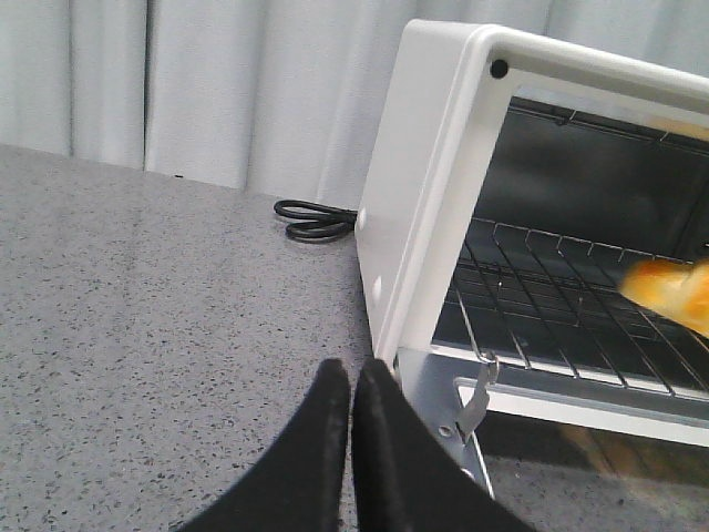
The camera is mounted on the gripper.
the bread left/right of gripper	Right.
the bread offset from the gripper tips along pointing direction	0.173m.
